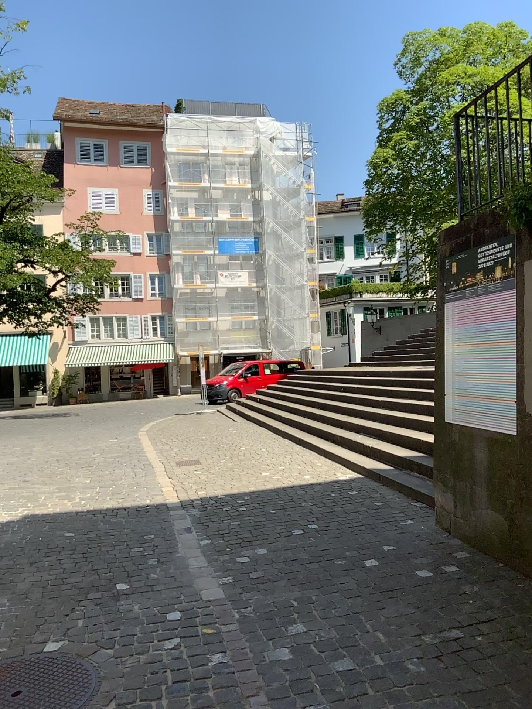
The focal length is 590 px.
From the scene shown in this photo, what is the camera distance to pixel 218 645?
9.81 ft

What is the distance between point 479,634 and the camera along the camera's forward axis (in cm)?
293

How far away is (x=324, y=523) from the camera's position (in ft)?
16.3

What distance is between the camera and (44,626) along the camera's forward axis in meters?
3.30

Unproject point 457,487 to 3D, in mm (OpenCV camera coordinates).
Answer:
(1435, 1020, 4465)

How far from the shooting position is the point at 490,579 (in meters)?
3.58

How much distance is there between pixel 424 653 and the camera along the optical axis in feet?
9.14

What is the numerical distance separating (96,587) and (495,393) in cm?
293

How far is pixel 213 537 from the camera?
4.78 metres

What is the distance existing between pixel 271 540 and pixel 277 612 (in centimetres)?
129

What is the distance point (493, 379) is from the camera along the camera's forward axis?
400cm

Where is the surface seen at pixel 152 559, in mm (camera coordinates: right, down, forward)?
(-839, 1516, 4328)

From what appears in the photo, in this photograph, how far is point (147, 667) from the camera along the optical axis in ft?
9.17

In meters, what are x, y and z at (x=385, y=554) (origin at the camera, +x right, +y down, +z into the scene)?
(0.83, 1.42, 4.15)
